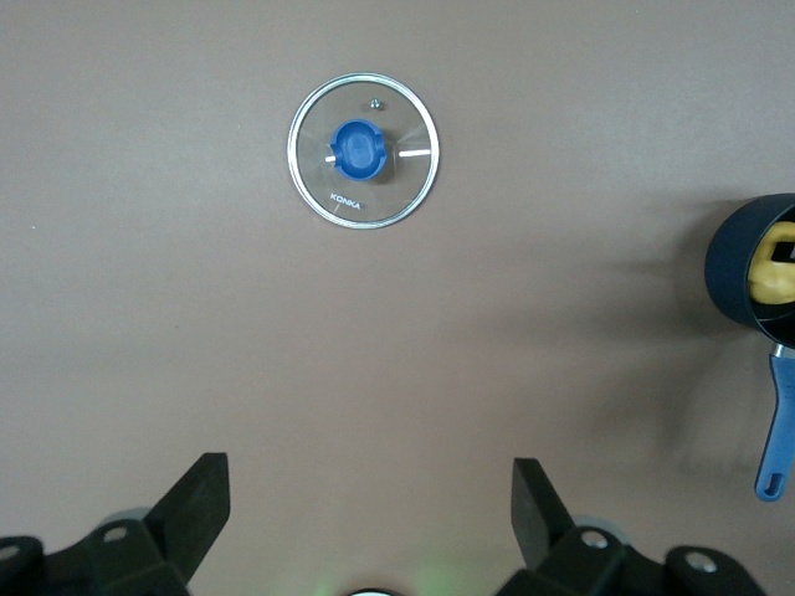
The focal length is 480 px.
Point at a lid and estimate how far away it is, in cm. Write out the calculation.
Position in the image: (365, 153)
Opposite edges: (358, 226), (369, 75)
Span in pixels = √((369 − 358)² + (226 − 75)²) = 151 px
Physical span ≈ 16.8 cm
Distance = focal length × physical span ÷ span in pixels = 480 × 16.8 ÷ 151 = 53.4 cm
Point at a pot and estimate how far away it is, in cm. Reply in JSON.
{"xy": [732, 253], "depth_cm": 51.5}
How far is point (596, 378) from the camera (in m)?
0.608
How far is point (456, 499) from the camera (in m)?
0.650
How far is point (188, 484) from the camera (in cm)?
12.7
